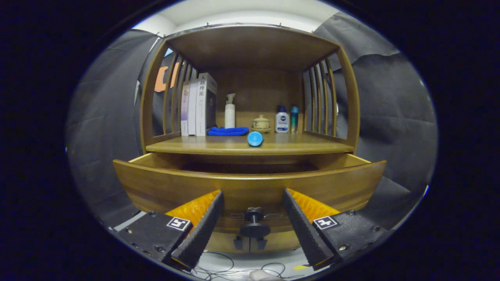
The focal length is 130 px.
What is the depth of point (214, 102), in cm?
50.5
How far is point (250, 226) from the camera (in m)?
0.10
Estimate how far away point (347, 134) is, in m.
0.27
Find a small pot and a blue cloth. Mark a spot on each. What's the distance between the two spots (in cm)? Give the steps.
Small pot: pixel (261, 122), depth ≈ 49.2 cm
Blue cloth: pixel (240, 131), depth ≈ 42.7 cm
Difference across the image ≈ 8.9 cm
Depth difference = 49.2 − 42.7 = 6.5 cm
Straight-line distance = √(difference across the image² + depth difference²) = √(8.9² + 6.5²) = 11.0 cm
